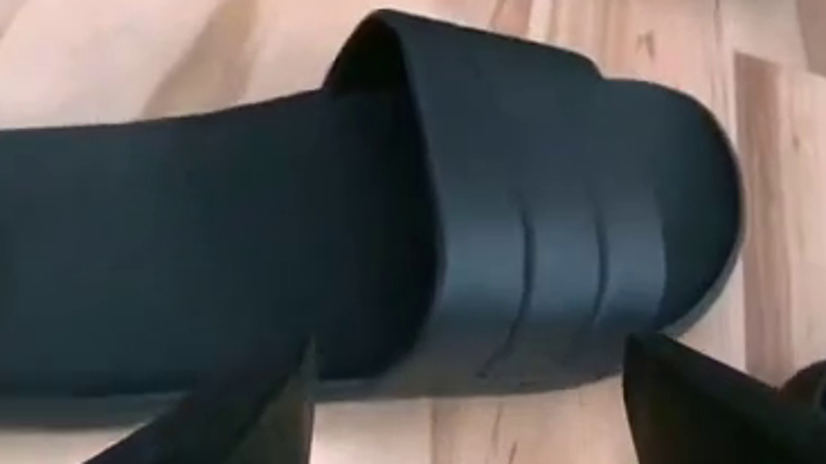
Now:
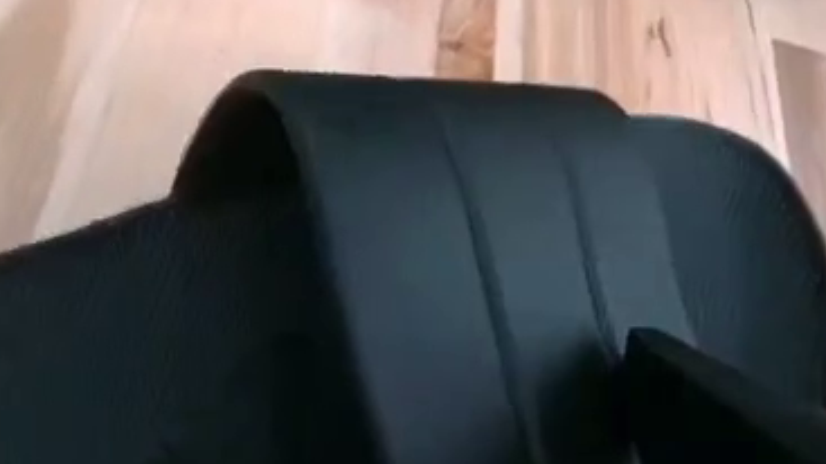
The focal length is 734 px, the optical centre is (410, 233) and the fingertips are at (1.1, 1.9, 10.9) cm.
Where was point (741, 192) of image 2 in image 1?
[683, 129]
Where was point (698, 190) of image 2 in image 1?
[655, 126]
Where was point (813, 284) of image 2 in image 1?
[726, 189]
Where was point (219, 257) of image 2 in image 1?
[349, 119]
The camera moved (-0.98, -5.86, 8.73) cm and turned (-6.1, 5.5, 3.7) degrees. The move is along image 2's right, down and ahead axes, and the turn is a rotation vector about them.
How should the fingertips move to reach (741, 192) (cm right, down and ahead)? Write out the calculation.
Same point in image 1: (683, 129)
Lens distortion: small
Corrected for the turn = (683, 129) rotated by (6.1, -5.5, -3.7) degrees = (601, 37)
Parallax in y = 37 - 192 = -155 px
Pixels from centre = 37 - 233 = -196 px
Depth = (focal length × move down - pixels from centre × move ahead) / parallax = (734 × (-5.86) - (-196) × 8.73) / (-155) = (-4301.24 - (-1711.08)) / (-155) = -2590.16 / (-155) = 16.7 cm
Right of the camera = (x - centre x) × depth / focal length = (741 - 410) × 16.7 / 734 = 7.5 cm
Down from the camera = (y - centre y) × depth / focal length = (192 - 233) × 16.7 / 734 = -0.9 cm
From the fingertips = (right, down, depth) - fingertips = (7.5, -0.9, 16.7) - (1.1, 1.9, 10.9) = (6.4, -2.8, 5.8) cm
Between the fingers? no
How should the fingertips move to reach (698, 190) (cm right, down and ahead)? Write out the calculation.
Same point in image 1: (655, 126)
Lens distortion: small
Corrected for the turn = (655, 126) rotated by (6.1, -5.5, -3.7) degrees = (574, 35)
Parallax in y = 35 - 190 = -155 px
Pixels from centre = 35 - 233 = -198 px
Depth = (focal length × move down - pixels from centre × move ahead) / parallax = (734 × (-5.86) - (-198) × 8.73) / (-155) = (-4301.24 - (-1728.54)) / (-155) = -2572.7 / (-155) = 16.6 cm
Right of the camera = (x - centre x) × depth / focal length = (698 - 410) × 16.6 / 734 = 6.5 cm
Down from the camera = (y - centre y) × depth / focal length = (190 - 233) × 16.6 / 734 = -1.0 cm
From the fingertips = (right, down, depth) - fingertips = (6.5, -1.0, 16.6) - (1.1, 1.9, 10.9) = (5.4, -2.9, 5.7) cm
Between the fingers? no
